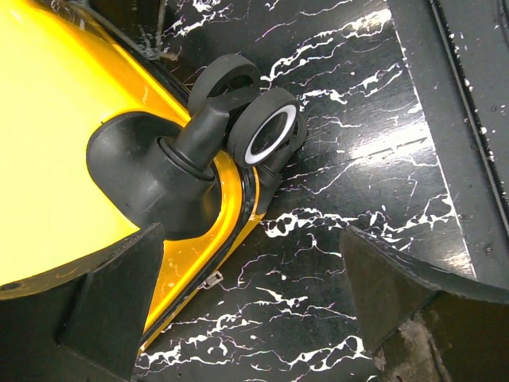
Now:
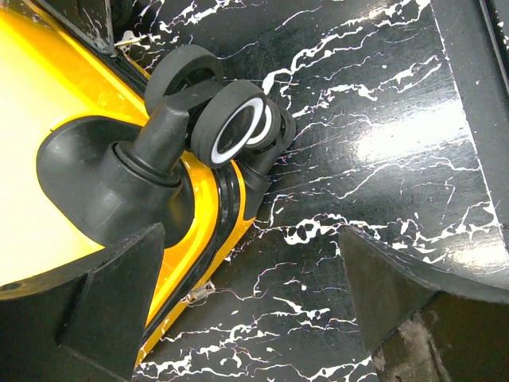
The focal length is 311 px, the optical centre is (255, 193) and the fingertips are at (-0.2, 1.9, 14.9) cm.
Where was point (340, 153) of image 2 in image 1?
[315, 152]
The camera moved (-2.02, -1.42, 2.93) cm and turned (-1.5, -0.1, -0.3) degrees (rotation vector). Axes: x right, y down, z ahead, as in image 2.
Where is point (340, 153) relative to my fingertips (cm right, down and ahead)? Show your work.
In image 1: (315, 152)
Lens distortion: small
Corrected for the turn = (315, 152) rotated by (1.5, 0.1, 0.3) degrees = (316, 144)
Shift in x = 316 - 340 = -24 px
Pixels from centre = 316 - 255 = 61 px
Depth = (focal length · move right - pixels from centre · move ahead) / shift = (311 · (-2.02) - 61 · 2.93) / (-24) = (-628.22 - 178.73) / (-24) = -806.95 / (-24) = 33.6 cm
Right of the camera = (x - centre x) · depth / focal length = (340 - 255) · 33.6 / 311 = 9.2 cm
Down from the camera = (y - centre y) · depth / focal length = (153 - 193) · 33.6 / 311 = -4.3 cm
Offset = (right, down, depth) - fingertips = (9.2, -4.3, 33.6) - (-0.2, 1.9, 14.9) = (9.4, -6.2, 18.7) cm
Between the fingers? no
